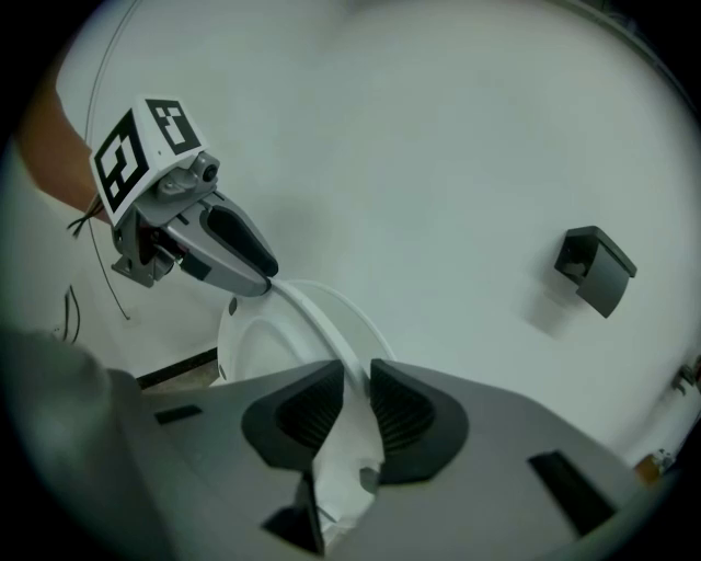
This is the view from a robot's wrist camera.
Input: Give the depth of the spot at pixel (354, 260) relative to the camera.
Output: The z-distance from the camera to the spot at pixel (354, 260) is 48.9 cm.
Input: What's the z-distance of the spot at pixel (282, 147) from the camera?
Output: Looking through the camera, the spot at pixel (282, 147) is about 56.3 cm away.
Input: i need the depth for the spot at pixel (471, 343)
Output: The z-distance from the camera to the spot at pixel (471, 343) is 35.8 cm.
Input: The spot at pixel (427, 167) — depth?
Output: The camera is separated from the spot at pixel (427, 167) by 34.5 cm.
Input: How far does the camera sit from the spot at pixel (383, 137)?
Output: From the viewpoint of this photo, the spot at pixel (383, 137) is 37.8 cm away.
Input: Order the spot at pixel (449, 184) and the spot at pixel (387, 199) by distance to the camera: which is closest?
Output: The spot at pixel (449, 184) and the spot at pixel (387, 199) differ in depth, and the closer of them is the spot at pixel (449, 184).
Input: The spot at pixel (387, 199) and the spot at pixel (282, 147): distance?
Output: The distance of the spot at pixel (387, 199) from the spot at pixel (282, 147) is about 55.2 cm.
